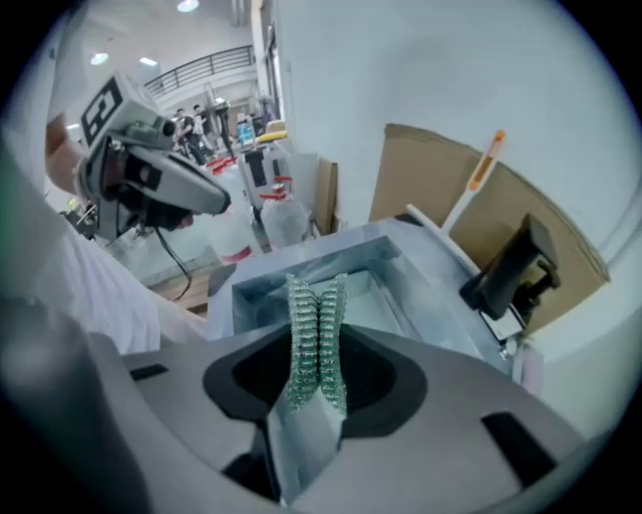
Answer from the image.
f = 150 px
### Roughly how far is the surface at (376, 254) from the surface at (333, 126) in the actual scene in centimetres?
About 72.9 cm.

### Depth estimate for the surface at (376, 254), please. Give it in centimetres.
I'd say 36.1 cm.

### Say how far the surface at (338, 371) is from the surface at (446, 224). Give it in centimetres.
The distance is about 34.2 cm.

